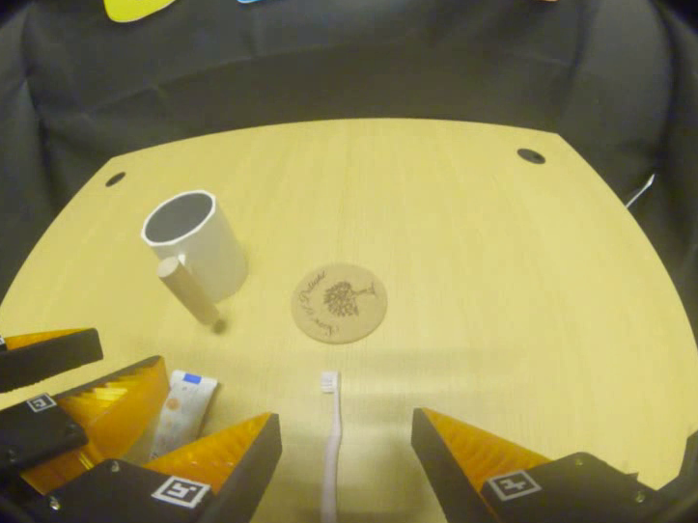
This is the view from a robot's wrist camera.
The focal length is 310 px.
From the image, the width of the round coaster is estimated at 3 in.
